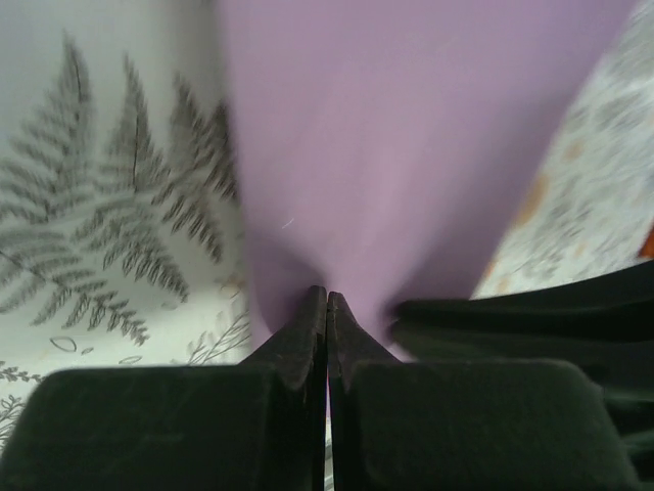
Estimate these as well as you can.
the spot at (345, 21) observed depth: 13.5 centimeters
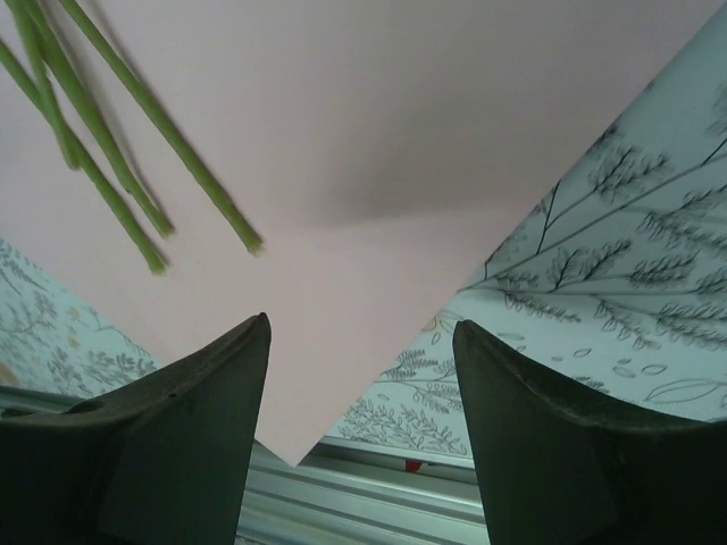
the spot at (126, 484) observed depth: 6.2 centimeters
